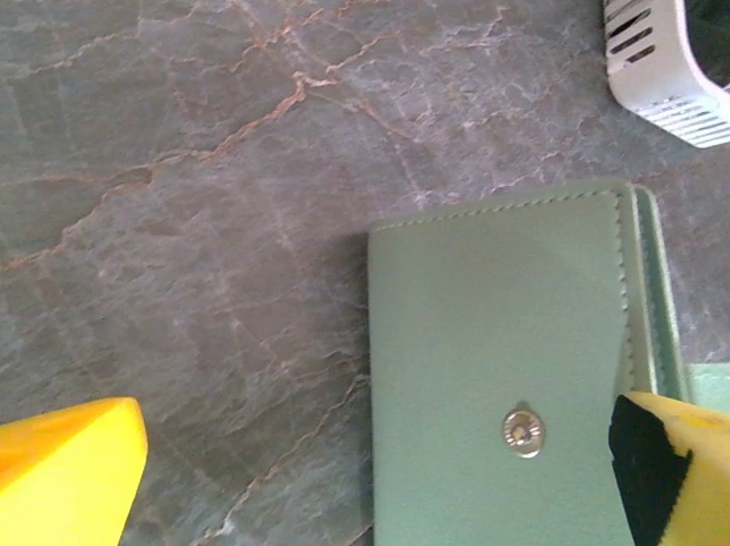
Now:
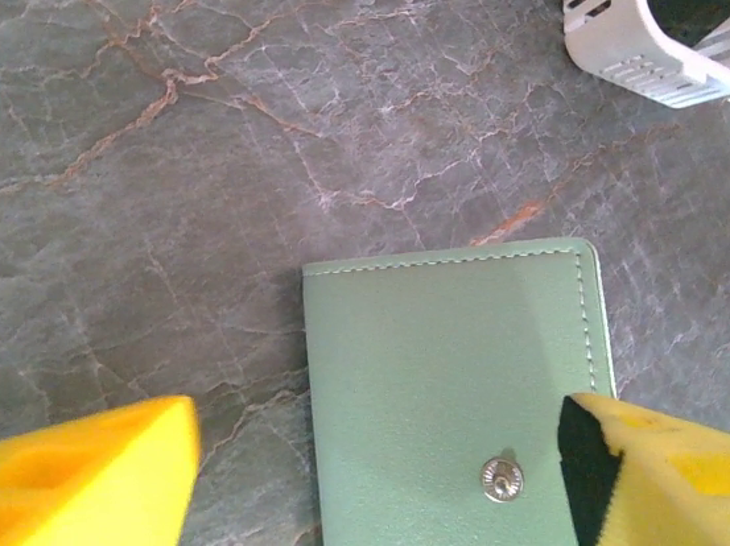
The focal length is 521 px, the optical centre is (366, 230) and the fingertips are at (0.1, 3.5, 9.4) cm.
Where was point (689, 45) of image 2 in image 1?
[722, 88]
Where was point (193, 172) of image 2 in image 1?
[316, 161]
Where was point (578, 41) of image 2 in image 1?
[621, 81]
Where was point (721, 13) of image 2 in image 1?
out of view
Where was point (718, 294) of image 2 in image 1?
out of view
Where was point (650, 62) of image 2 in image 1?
[687, 101]
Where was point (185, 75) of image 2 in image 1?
[311, 78]
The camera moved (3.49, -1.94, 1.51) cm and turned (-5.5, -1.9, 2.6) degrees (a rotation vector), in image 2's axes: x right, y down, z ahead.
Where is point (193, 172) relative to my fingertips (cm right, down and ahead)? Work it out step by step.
Same point in image 1: (316, 161)
Lens distortion: small
Without the rotation = (316, 161) rotated by (5.5, 1.9, -2.6) degrees = (328, 112)
Parallax in x = 328 - 193 = 135 px
Pixels from centre = 328 - 366 = -38 px
Depth = (focal length × move right - pixels from centre × move ahead) / parallax = (521 × 3.49 - (-38) × 1.51) / 135 = (1818.29 - (-57.38)) / 135 = 1875.67 / 135 = 13.9 cm
Right of the camera = (x - centre x) × depth / focal length = (193 - 366) × 13.9 / 521 = -4.6 cm
Down from the camera = (y - centre y) × depth / focal length = (172 - 230) × 13.9 / 521 = -1.5 cm
Offset = (right, down, depth) - fingertips = (-4.6, -1.5, 13.9) - (0.1, 3.5, 9.4) = (-4.7, -5.0, 4.5) cm
Between the fingers? no
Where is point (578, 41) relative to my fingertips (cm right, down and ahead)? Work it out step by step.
Same point in image 1: (621, 81)
Lens distortion: small
Without the rotation = (621, 81) rotated by (5.5, 1.9, -2.6) degrees = (643, 9)
Parallax in x = 643 - 578 = 65 px
Pixels from centre = 643 - 366 = 277 px
Depth = (focal length × move right - pixels from centre × move ahead) / parallax = (521 × 3.49 - 277 × 1.51) / 65 = (1818.29 - 418.27) / 65 = 1400.02 / 65 = 21.5 cm
Right of the camera = (x - centre x) × depth / focal length = (578 - 366) × 21.5 / 521 = 8.7 cm
Down from the camera = (y - centre y) × depth / focal length = (41 - 230) × 21.5 / 521 = -7.8 cm
Offset = (right, down, depth) - fingertips = (8.7, -7.8, 21.5) - (0.1, 3.5, 9.4) = (8.6, -11.3, 12.1) cm
Between the fingers? no
